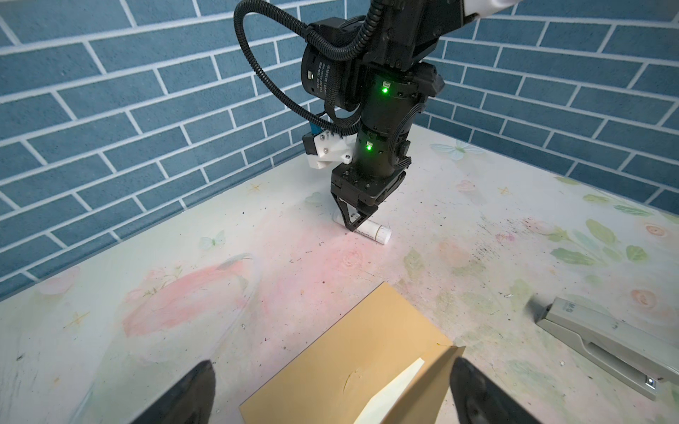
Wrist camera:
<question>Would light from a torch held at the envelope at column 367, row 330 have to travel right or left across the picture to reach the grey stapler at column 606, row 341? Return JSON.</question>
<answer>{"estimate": "right"}</answer>
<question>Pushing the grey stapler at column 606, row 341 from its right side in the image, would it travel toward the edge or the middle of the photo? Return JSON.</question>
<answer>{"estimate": "the middle"}</answer>
